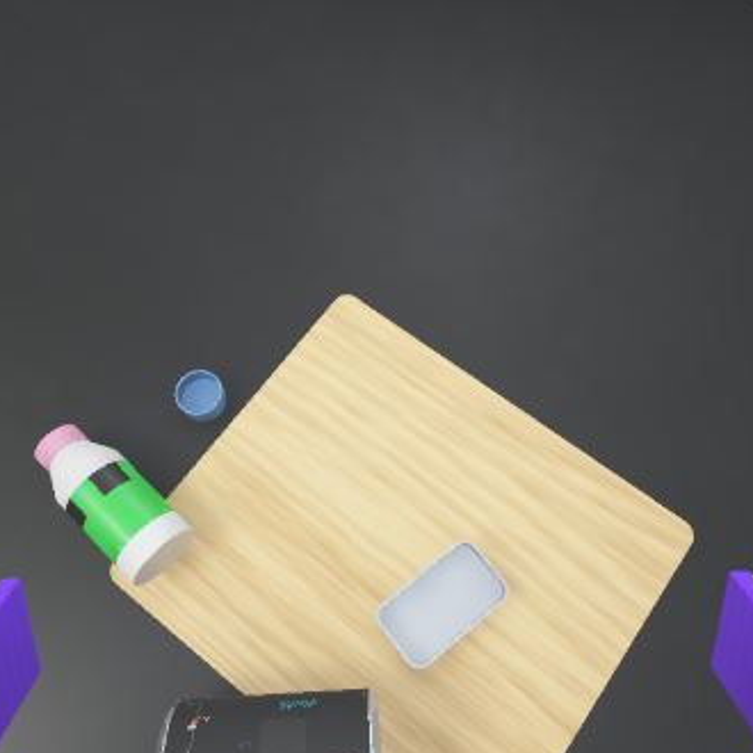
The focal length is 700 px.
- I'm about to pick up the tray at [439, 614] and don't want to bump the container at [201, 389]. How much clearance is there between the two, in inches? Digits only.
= 6.4
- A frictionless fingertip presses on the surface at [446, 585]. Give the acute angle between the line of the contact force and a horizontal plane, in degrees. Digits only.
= 90
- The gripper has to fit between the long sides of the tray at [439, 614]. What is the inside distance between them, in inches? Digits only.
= 1.6
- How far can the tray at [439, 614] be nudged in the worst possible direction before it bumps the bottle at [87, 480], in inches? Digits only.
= 4.7
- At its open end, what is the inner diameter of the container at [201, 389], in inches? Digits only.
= 1.1
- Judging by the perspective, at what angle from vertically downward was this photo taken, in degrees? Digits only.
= 20
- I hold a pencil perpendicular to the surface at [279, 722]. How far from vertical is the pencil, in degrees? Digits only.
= 45
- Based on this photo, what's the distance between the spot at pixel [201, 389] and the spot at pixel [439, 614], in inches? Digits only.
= 8.3
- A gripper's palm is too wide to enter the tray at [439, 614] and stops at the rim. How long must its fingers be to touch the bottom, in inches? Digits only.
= 0.4
